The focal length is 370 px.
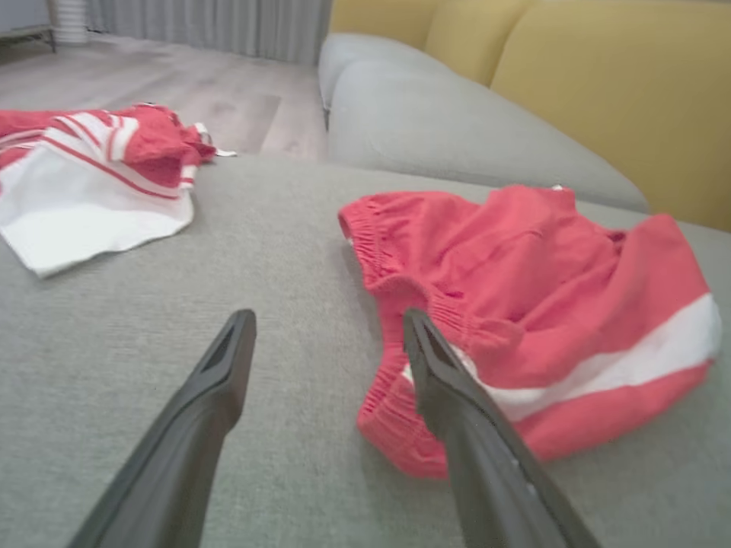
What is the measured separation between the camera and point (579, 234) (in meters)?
0.28

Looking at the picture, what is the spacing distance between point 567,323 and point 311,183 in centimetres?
24.2

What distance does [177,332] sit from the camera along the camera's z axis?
0.595 feet

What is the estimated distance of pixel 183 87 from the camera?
1.98m

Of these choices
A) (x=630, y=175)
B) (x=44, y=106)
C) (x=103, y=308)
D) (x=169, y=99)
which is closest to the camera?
(x=103, y=308)

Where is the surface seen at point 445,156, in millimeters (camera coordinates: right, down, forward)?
(131, -194, 640)

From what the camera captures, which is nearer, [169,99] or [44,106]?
[44,106]

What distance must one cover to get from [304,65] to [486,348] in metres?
3.67

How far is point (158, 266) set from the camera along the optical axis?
0.22 metres

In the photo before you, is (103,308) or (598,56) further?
(598,56)

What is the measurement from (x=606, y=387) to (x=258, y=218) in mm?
239

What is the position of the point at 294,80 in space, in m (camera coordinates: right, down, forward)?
(-0.501, -1.365, 2.629)

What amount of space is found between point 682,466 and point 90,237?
352 millimetres

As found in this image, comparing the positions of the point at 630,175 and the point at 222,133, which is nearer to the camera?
the point at 630,175

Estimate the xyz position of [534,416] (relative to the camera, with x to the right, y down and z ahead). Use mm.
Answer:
(71, 60, 161)

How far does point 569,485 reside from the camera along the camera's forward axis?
0.554 ft

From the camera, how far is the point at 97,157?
247 mm

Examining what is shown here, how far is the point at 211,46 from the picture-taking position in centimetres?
314.8

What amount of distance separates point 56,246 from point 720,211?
0.94 meters

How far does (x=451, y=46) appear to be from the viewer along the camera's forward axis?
6.603ft

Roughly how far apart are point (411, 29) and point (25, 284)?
2854 millimetres

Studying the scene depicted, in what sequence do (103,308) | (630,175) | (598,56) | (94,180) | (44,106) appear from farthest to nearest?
(44,106) > (598,56) > (630,175) > (94,180) > (103,308)

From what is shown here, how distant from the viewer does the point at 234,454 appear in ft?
0.48
